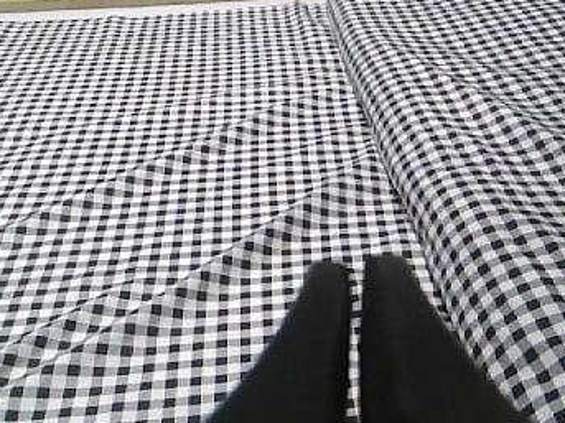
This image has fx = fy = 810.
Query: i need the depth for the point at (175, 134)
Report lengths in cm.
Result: 107.3 cm
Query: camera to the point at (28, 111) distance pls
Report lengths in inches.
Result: 45.6 in
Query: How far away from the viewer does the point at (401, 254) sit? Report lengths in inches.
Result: 32.7 in
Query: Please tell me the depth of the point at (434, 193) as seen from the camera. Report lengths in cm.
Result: 80.6 cm
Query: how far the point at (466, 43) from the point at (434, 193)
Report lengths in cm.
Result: 36.1 cm
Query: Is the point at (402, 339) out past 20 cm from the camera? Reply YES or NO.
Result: NO
